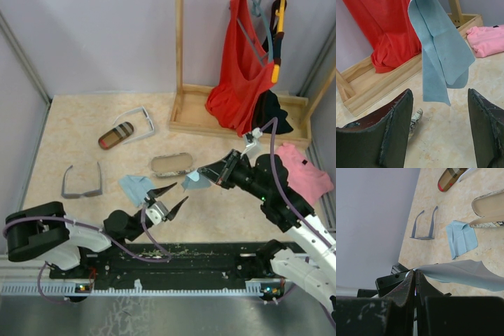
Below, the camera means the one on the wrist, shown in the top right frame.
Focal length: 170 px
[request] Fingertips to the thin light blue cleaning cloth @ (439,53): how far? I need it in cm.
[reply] From the fingertips, the distance to the thin light blue cleaning cloth @ (439,53) comes to 3.7 cm.
